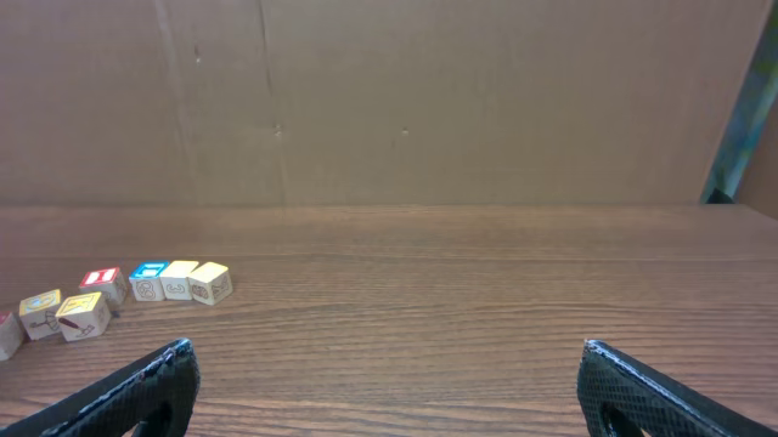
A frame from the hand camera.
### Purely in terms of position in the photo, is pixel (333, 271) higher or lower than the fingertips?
Higher

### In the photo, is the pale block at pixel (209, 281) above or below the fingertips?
Above

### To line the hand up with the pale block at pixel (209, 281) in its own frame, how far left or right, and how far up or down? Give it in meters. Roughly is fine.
Left 0.18 meters, down 0.15 meters

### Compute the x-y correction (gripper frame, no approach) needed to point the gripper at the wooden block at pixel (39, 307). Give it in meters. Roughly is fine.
Left 0.32 meters, down 0.15 meters

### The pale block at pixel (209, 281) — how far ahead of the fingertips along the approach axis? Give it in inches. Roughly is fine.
10 inches

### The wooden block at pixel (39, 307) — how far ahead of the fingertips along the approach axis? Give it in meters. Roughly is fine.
0.22 meters

